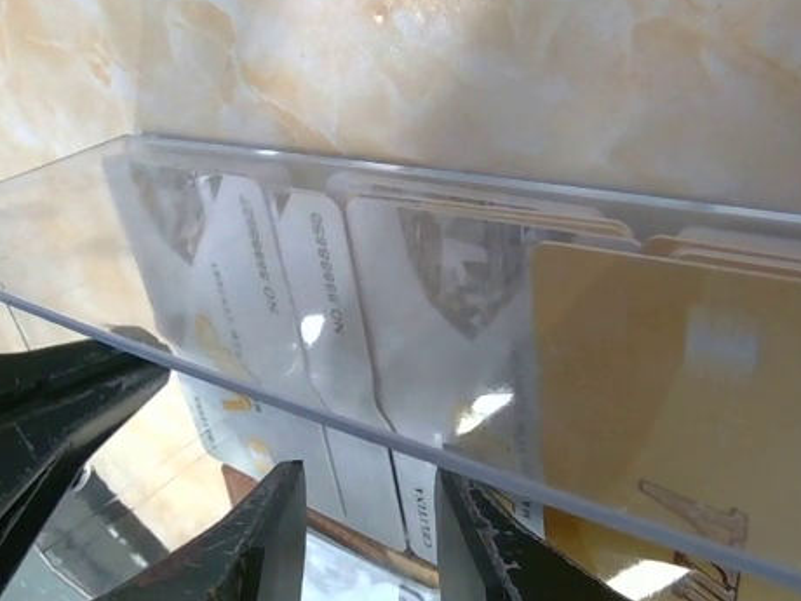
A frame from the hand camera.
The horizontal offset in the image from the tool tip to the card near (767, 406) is 56 millimeters to the right.
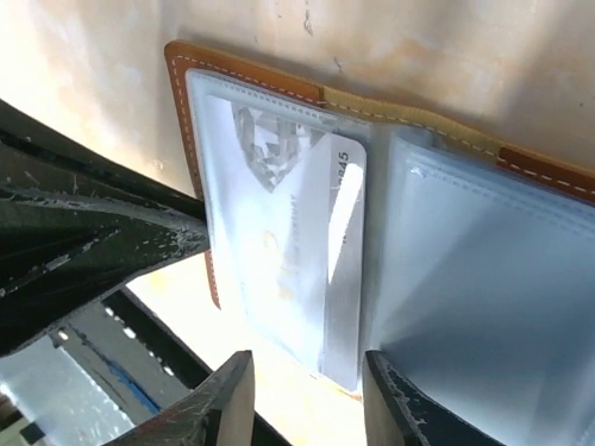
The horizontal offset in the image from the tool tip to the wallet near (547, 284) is 46 millimeters to the right.
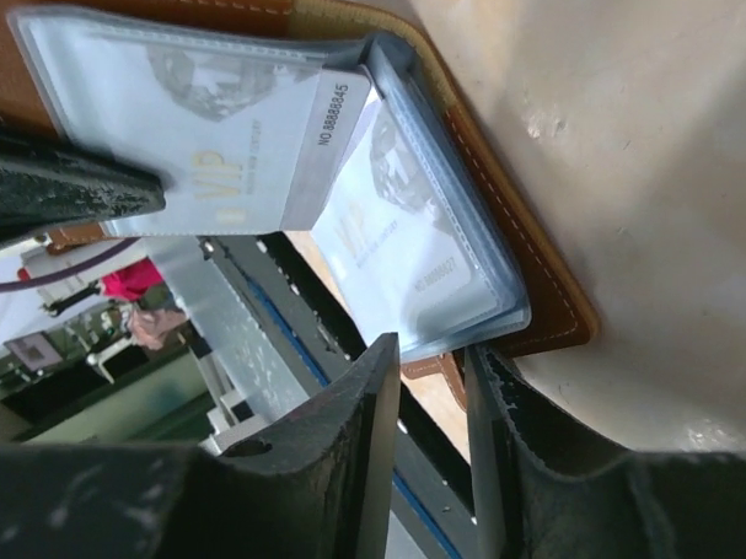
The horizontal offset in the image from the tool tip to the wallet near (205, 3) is 42 millimeters to the left.
